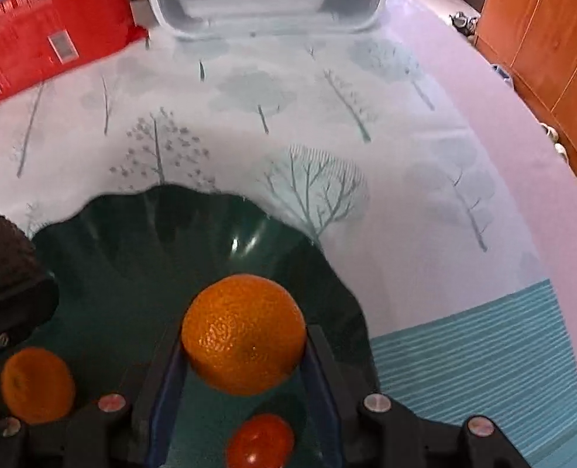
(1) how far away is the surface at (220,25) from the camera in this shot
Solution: about 0.335 metres
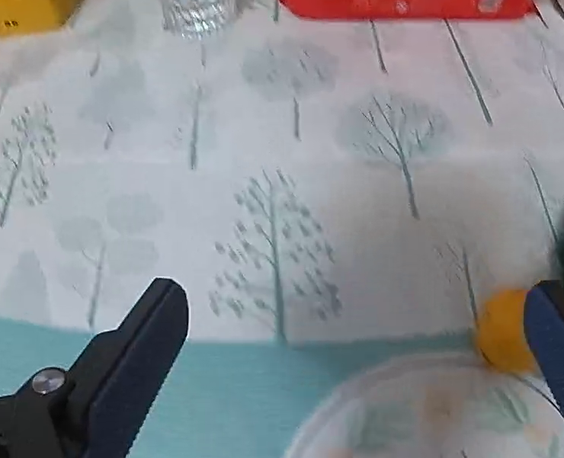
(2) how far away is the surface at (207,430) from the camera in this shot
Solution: about 0.263 metres
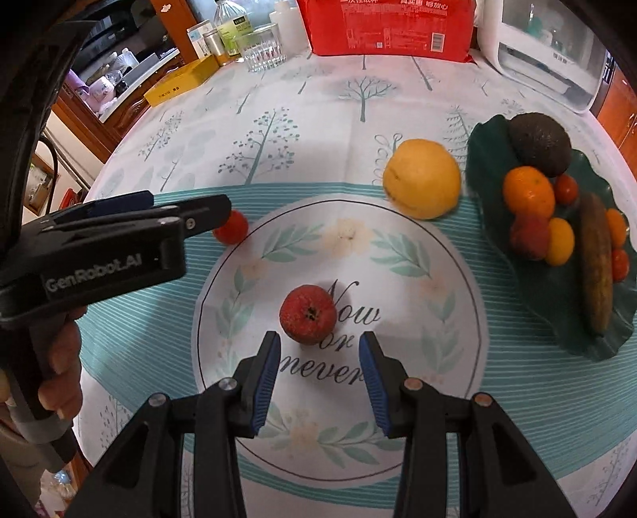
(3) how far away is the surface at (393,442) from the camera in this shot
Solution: about 0.115 metres
